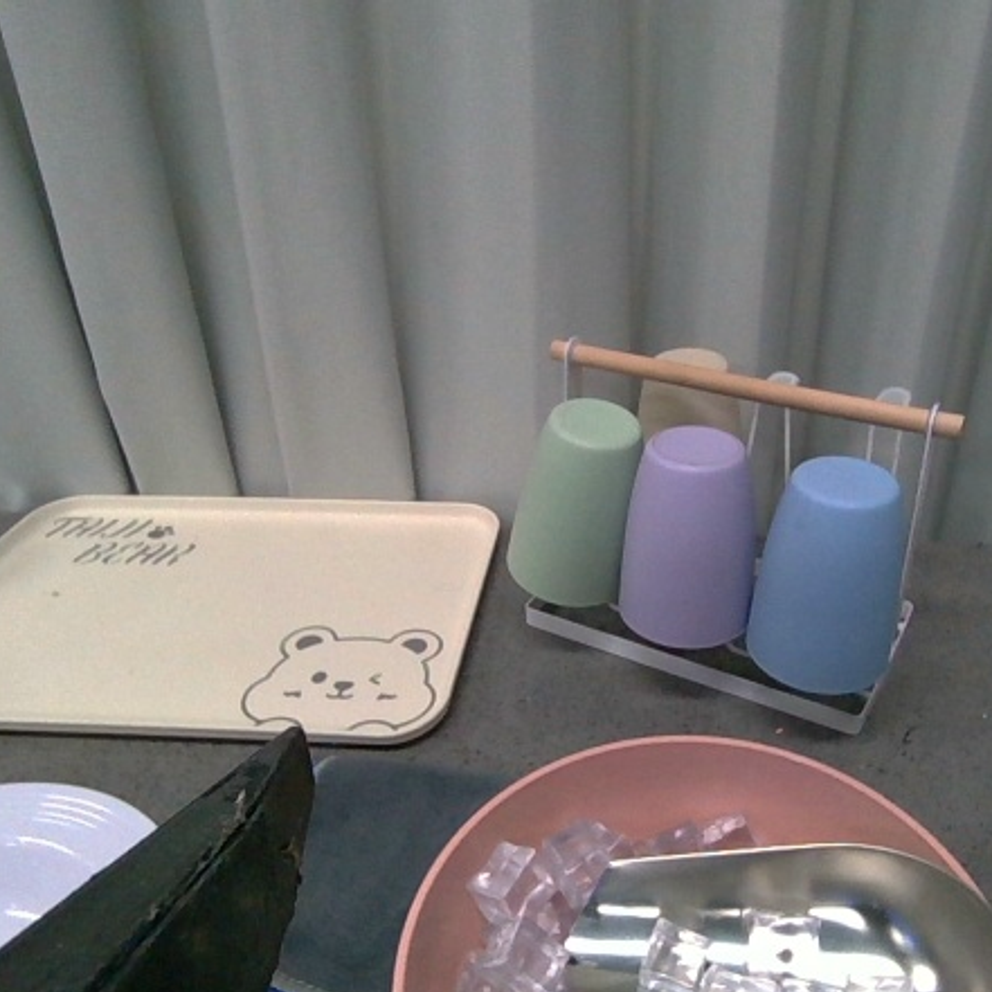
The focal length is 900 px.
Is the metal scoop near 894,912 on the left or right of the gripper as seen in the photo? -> That's right.
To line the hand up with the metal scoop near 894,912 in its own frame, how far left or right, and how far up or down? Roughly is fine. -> Move the gripper 9 cm to the right and 18 cm down.
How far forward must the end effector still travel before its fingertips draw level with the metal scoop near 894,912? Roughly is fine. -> Something like 12 cm.
